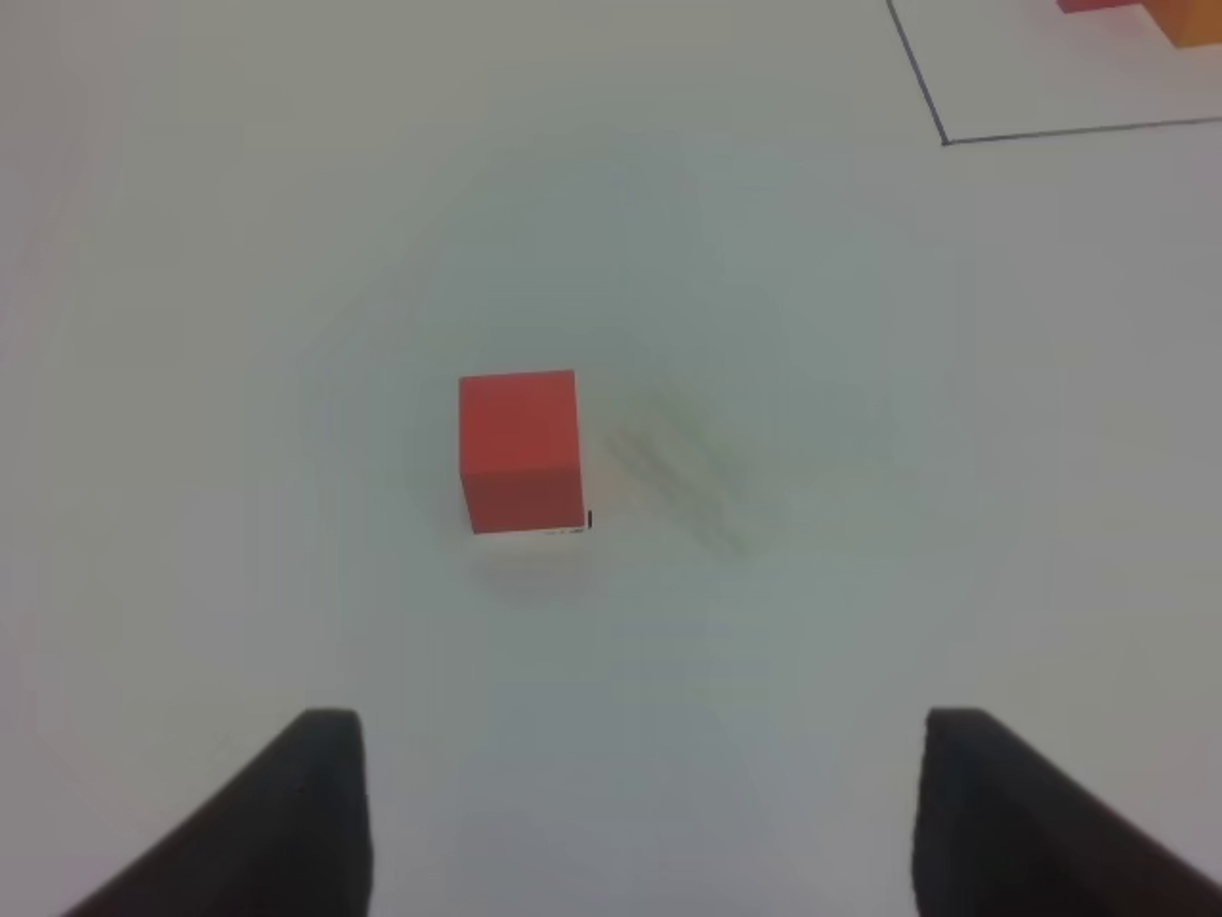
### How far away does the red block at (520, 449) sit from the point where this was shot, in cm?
37.2 cm

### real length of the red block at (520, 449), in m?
0.053 m

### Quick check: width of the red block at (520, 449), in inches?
1.5 in

